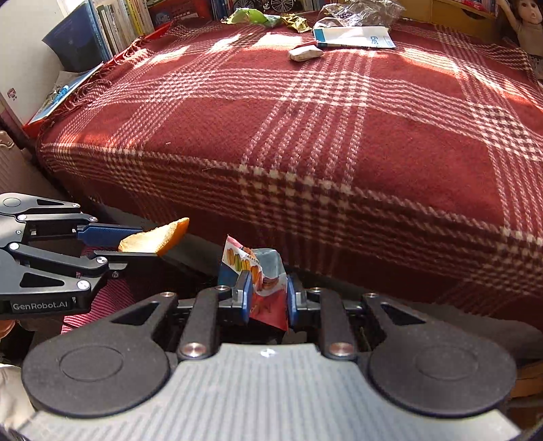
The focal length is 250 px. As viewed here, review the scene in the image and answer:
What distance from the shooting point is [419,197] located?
0.146 metres

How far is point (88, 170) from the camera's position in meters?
0.317

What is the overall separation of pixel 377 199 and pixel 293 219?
0.074 m

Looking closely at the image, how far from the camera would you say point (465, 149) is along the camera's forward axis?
158mm

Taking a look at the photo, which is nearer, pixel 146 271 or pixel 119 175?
pixel 146 271

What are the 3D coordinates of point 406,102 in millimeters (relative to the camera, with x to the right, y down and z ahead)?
(131, -107, 197)

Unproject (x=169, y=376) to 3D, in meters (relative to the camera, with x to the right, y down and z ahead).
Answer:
(-0.023, 0.037, 0.046)

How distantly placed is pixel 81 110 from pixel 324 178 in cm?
48.8

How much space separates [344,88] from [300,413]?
0.864ft

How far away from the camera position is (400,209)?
0.496 feet

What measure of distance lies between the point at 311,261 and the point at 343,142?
135 millimetres

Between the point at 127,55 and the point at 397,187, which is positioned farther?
the point at 127,55

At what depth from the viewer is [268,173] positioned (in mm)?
185

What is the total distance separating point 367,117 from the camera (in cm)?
19.2

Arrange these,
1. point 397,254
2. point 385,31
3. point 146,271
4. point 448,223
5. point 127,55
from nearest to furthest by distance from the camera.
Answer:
point 448,223 → point 146,271 → point 397,254 → point 385,31 → point 127,55

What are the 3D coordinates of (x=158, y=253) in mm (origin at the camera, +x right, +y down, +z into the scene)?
(-80, 28, 170)

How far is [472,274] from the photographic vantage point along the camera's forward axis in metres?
0.154

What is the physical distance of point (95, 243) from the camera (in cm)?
16.9

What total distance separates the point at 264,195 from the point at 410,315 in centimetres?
14.4

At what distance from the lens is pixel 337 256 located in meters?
0.230

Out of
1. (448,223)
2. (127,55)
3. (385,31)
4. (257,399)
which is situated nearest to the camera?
(257,399)

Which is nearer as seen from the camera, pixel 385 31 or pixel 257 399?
pixel 257 399

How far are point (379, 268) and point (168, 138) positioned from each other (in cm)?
23.8
